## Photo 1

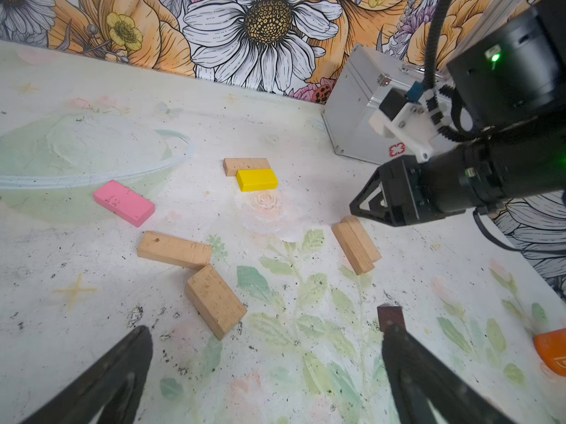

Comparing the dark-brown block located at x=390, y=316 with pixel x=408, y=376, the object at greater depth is the dark-brown block located at x=390, y=316.
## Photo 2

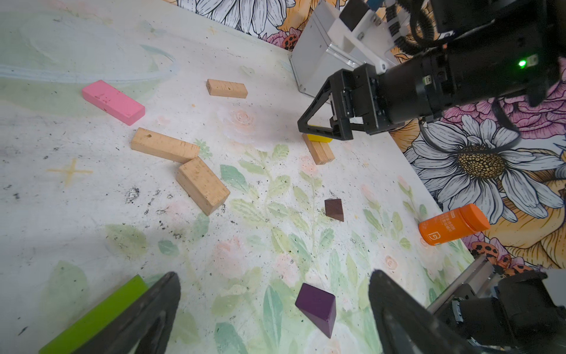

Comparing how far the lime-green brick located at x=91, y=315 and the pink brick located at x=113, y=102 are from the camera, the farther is the pink brick.
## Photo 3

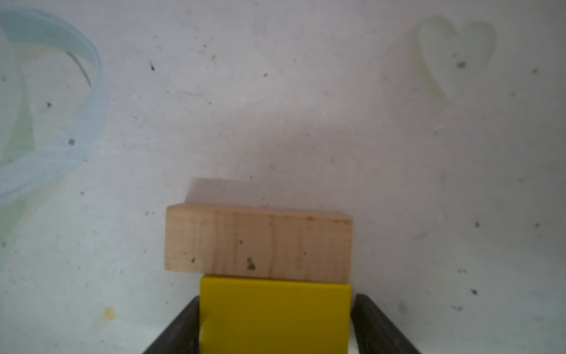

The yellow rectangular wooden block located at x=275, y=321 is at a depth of 8.0 centimeters.
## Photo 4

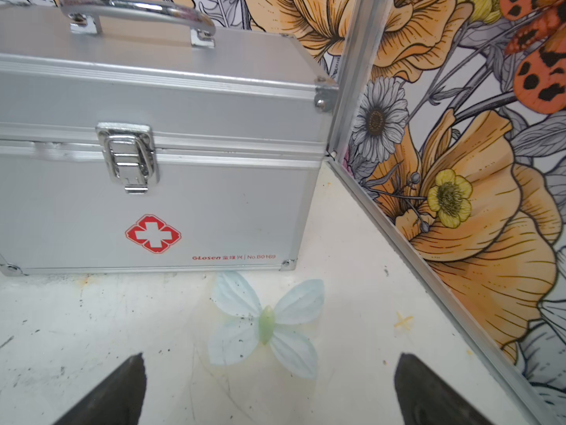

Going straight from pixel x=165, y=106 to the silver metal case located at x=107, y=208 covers 8.7 centimeters.
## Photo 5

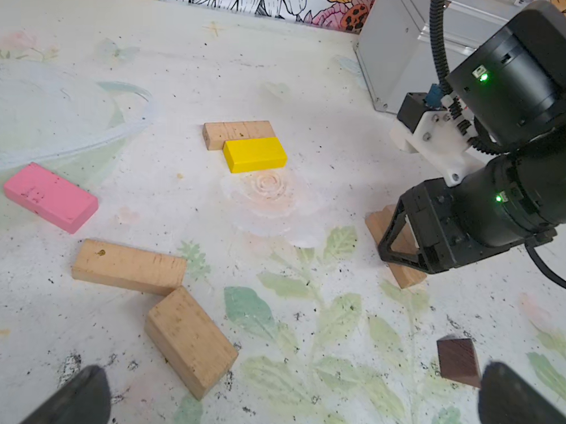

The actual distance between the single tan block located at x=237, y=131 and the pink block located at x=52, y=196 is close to 17.8 centimeters.
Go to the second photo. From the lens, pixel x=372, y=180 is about 47.9 centimeters away.
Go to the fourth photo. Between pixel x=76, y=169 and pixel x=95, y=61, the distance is 6.4 centimeters.
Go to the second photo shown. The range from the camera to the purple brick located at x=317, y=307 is 23.4 centimeters.
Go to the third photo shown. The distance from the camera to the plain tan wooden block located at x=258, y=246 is 8.2 centimeters.
